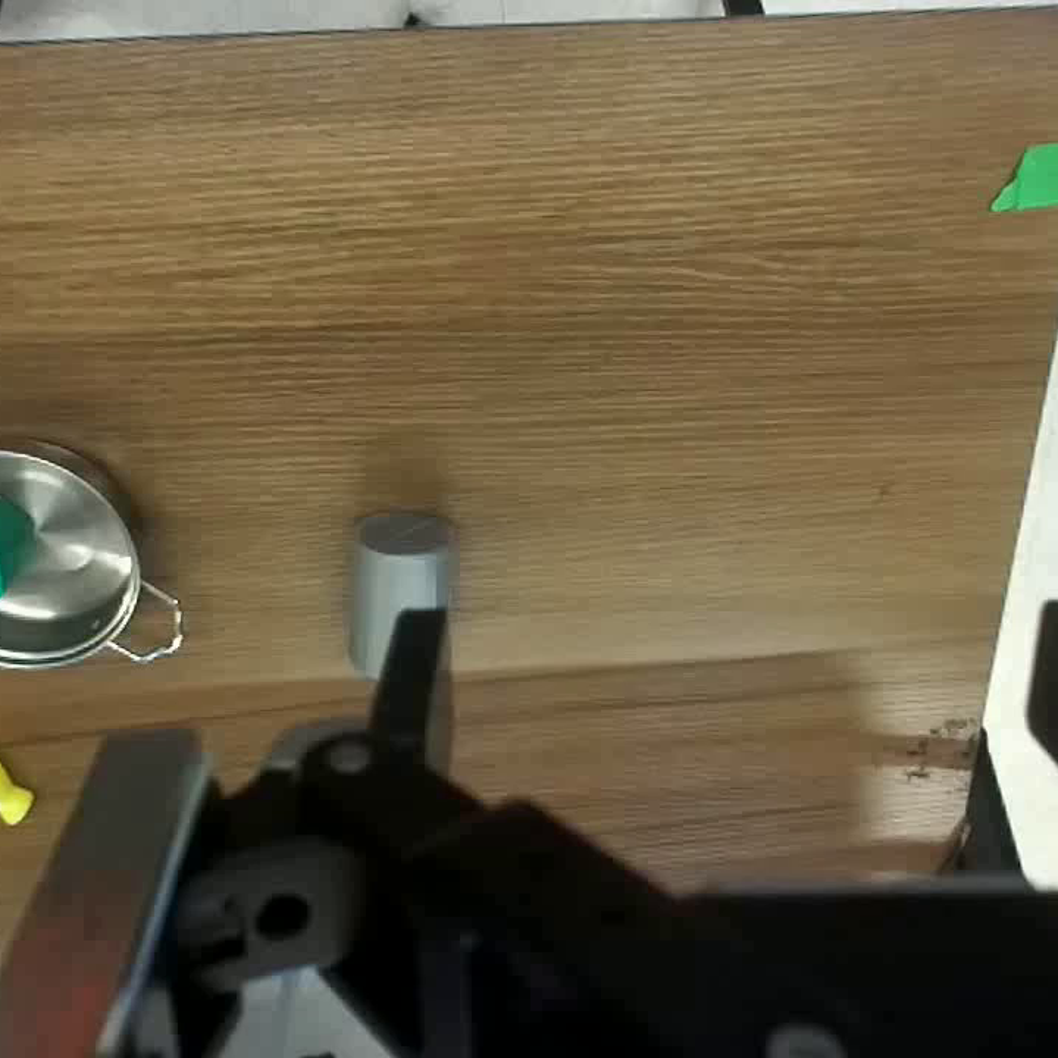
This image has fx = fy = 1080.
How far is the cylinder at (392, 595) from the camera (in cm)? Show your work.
True size ≈ 4.3 cm
Endpoints: (349, 594), (451, 597)
Size in the image = √((451 - 349)² + (597 - 594)²) = 102 px
Depth = focal length × true size / size in the image = 1080 × 4.3 / 102 = 45.5 cm
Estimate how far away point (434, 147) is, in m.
0.400
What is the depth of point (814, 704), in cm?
52.8
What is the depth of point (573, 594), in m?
0.490
